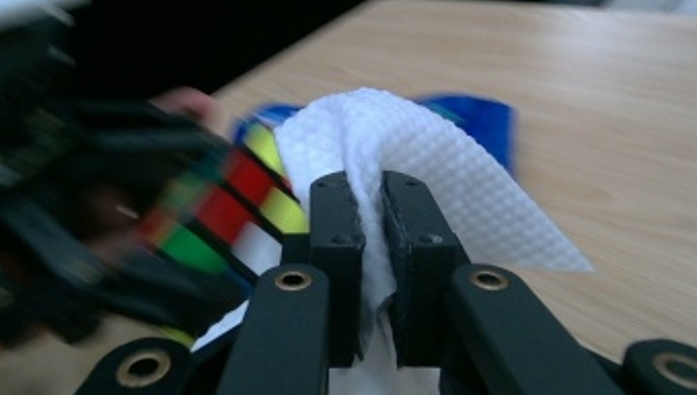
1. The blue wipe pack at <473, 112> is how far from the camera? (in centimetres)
31.5
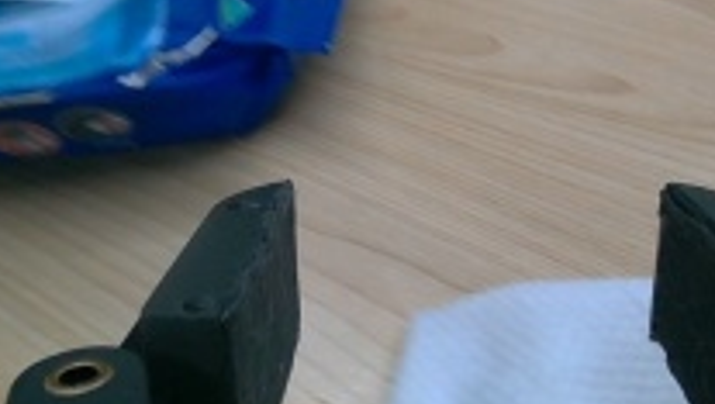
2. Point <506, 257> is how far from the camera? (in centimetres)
21.1
